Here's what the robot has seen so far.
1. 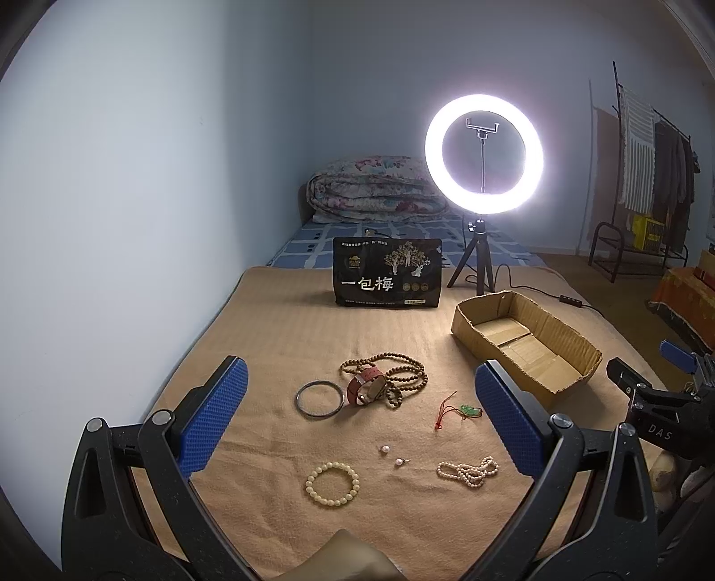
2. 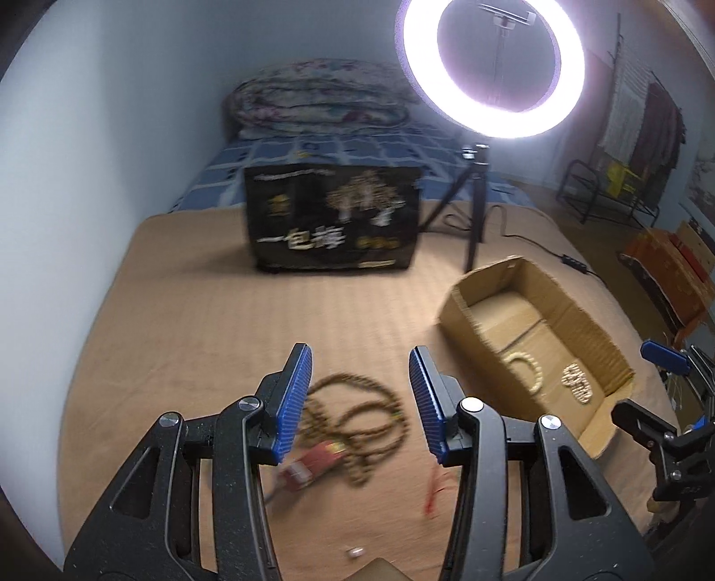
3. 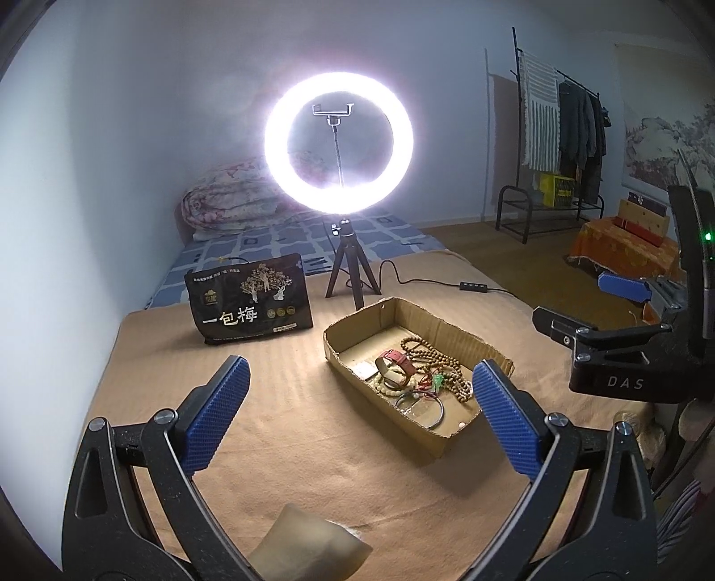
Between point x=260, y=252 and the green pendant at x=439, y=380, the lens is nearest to the green pendant at x=439, y=380.
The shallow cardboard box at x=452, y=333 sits 0.426 m from the camera.
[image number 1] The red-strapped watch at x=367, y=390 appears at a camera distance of 0.354 m.
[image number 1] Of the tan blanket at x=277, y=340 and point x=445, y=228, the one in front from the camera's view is the tan blanket at x=277, y=340.
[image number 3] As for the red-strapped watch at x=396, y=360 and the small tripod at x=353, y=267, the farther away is the small tripod.
